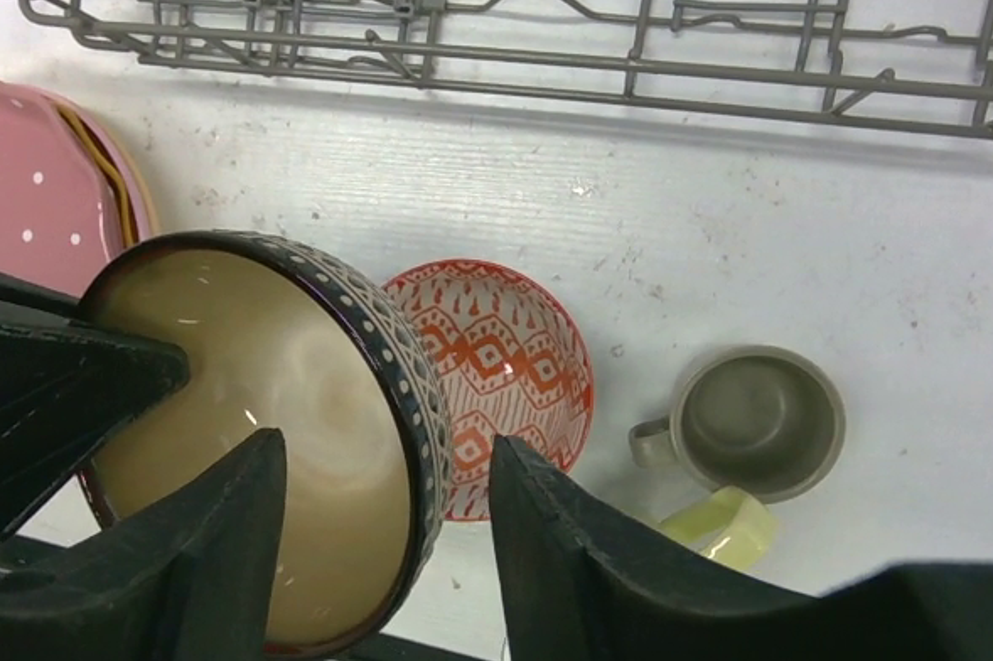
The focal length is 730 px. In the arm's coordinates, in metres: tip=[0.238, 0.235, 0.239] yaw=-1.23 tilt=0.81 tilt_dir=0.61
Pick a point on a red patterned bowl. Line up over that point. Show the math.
Red patterned bowl: pixel (496, 327)
Where the gripper would land: (390, 437)
Offset right in the picture ≈ -0.007 m (measured parallel to the ground, though from here the point appears right of the landing spot)
Offset up in the picture ≈ 0.010 m
Picture right, in the arm's axes = (cos(yaw), sin(yaw)) = (cos(-1.23), sin(-1.23)) = (0.334, -0.942)
Picture up, in the arm's axes = (-sin(yaw), cos(yaw)) = (0.942, 0.334)
Move = offset right * picture right + offset up * picture up = -0.007 * (0.334, -0.942) + 0.010 * (0.942, 0.334) = (0.007, 0.010) m
New position = tip + move = (0.238, 0.235) + (0.007, 0.010) = (0.245, 0.245) m
Distance to move = sqrt(0.007^2 + 0.010^2) = 0.012 m
Already lined up (within 0.02 m)? 0.012 < 0.02, so yes
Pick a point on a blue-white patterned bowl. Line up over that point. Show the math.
Blue-white patterned bowl: pixel (312, 366)
Where the gripper would land: (390, 437)
Offset right in the picture ≈ -0.041 m
Offset up in the picture ≈ 0.007 m
Picture right, in the arm's axes = (cos(yaw), sin(yaw)) = (cos(-1.23), sin(-1.23)) = (0.334, -0.942)
Picture up, in the arm's axes = (-sin(yaw), cos(yaw)) = (0.942, 0.334)
Move = offset right * picture right + offset up * picture up = -0.041 * (0.334, -0.942) + 0.007 * (0.942, 0.334) = (-0.007, 0.041) m
New position = tip + move = (0.238, 0.235) + (-0.007, 0.041) = (0.231, 0.276) m
Distance to move = sqrt((-0.007)^2 + 0.041^2) = 0.042 m
Already lined up (within 0.02 m)? 0.042 >= 0.02, so no
